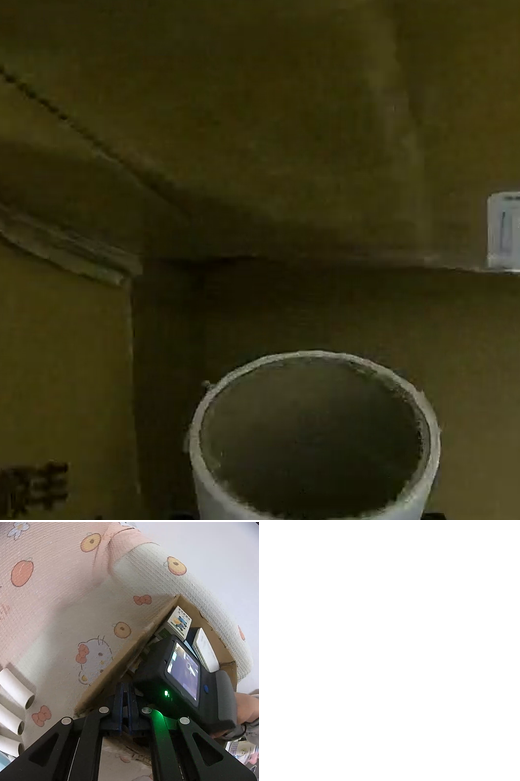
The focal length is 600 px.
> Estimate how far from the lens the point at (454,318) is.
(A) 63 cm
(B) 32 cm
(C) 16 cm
(C) 16 cm
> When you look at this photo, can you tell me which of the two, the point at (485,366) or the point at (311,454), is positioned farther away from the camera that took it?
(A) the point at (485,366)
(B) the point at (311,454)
(A) the point at (485,366)
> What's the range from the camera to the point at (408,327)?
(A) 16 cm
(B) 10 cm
(A) 16 cm
